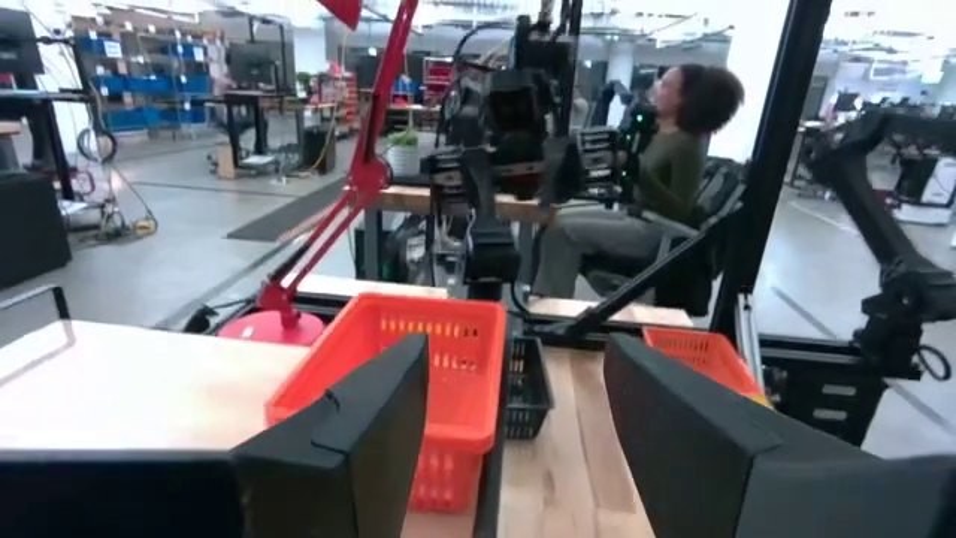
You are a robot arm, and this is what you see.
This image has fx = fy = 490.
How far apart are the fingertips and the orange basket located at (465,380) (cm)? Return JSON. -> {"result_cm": 27.5}
